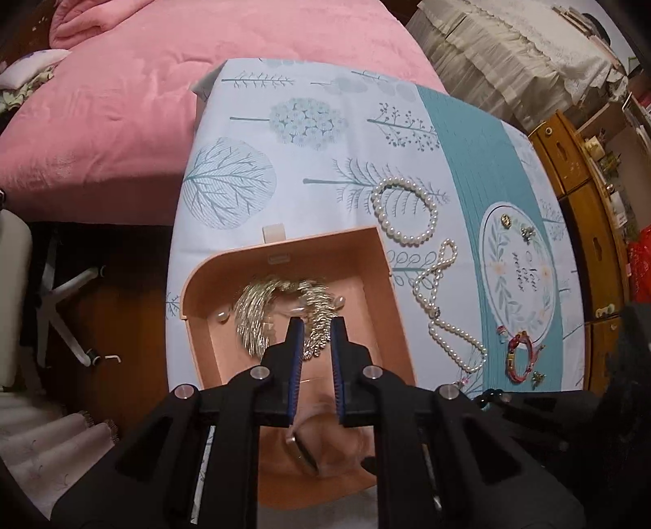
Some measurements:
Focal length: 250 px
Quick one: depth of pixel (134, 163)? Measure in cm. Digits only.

36.7

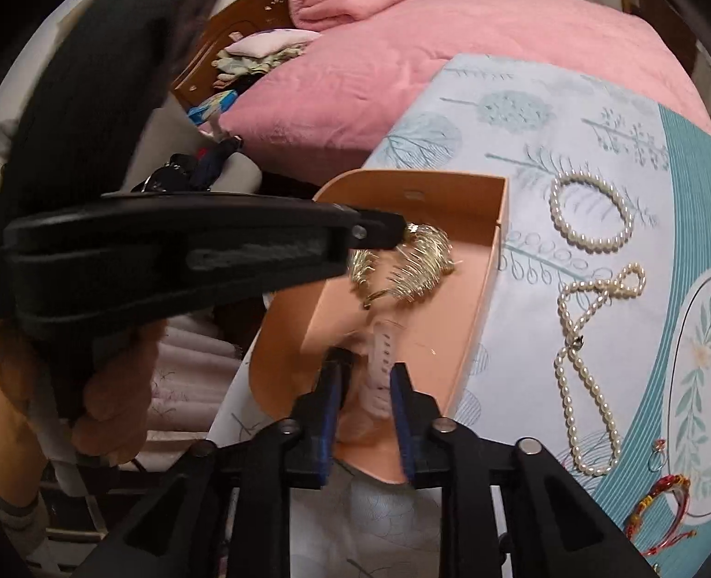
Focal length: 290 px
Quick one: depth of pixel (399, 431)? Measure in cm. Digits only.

8.0

